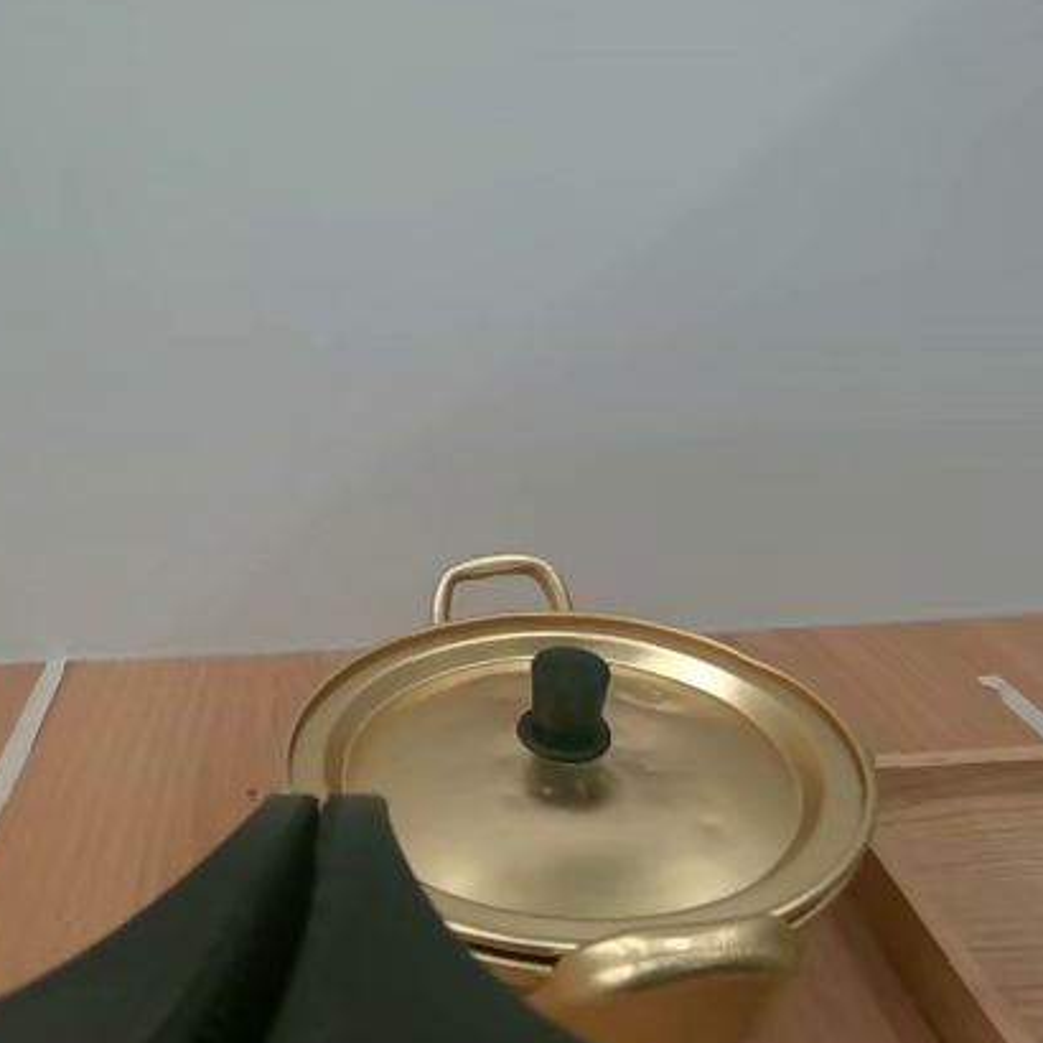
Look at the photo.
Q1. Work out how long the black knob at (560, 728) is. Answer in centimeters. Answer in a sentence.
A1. The length of the black knob at (560, 728) is about 3.3 centimeters.

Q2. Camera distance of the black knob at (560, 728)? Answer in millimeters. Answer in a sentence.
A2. The estimated depth of the black knob at (560, 728) from the camera is 281 millimeters.

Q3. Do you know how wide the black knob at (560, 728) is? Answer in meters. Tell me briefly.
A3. The black knob at (560, 728) is approximately 0.020 meters in width.

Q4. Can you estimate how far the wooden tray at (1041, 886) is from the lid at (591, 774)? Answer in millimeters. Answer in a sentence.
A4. The actual distance between the lid at (591, 774) and the wooden tray at (1041, 886) is close to 172 millimeters.

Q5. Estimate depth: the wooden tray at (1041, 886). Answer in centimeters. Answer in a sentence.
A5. From the viewpoint of this photo, the wooden tray at (1041, 886) is 32.5 centimeters away.

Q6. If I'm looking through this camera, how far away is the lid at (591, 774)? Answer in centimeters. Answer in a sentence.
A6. The distance between the lens and the lid at (591, 774) is 27.5 centimeters.

